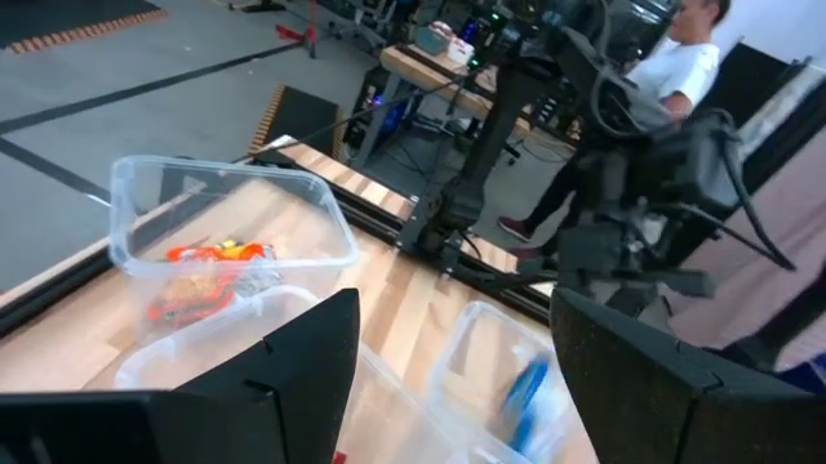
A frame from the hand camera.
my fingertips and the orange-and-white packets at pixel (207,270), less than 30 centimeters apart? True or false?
false
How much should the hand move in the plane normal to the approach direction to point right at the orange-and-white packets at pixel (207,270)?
left by 21.9 centimeters and down by 11.7 centimeters
